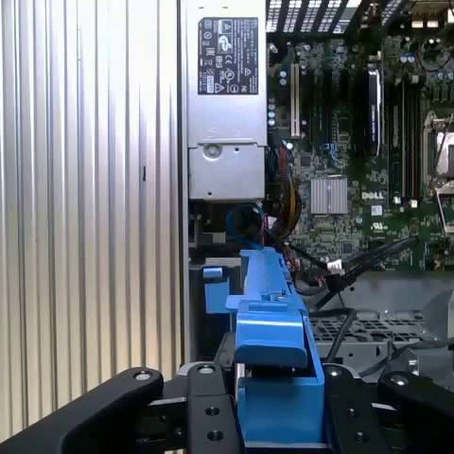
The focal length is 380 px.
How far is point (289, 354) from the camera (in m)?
0.11
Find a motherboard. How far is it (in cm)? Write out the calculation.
Location: (373, 193)
Edges: (398, 35), (398, 270)
Apparent span = 270 - 35 = 235 px
Real span ~ 27.7 cm
Depth = focal length * real span / apparent span = 380 * 27.7 / 235 = 44.8 cm
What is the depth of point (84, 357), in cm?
48.1
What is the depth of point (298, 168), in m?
0.45
